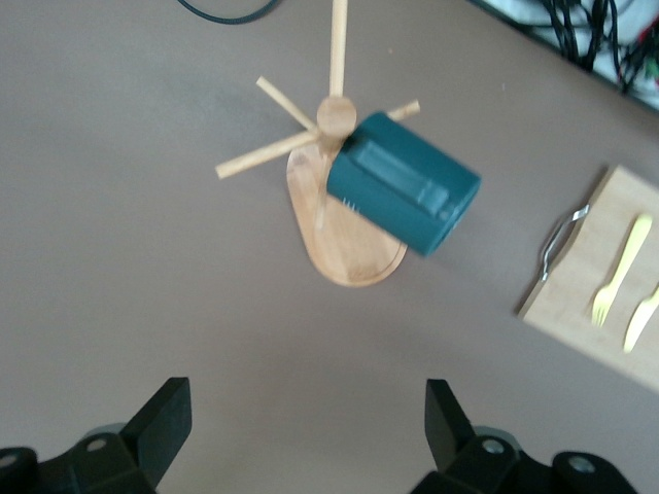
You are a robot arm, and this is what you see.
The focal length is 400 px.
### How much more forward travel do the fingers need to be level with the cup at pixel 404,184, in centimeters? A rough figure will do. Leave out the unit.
11

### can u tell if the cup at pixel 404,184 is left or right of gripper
right

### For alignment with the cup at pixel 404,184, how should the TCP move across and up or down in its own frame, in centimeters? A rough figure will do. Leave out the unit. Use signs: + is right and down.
(6, -10)

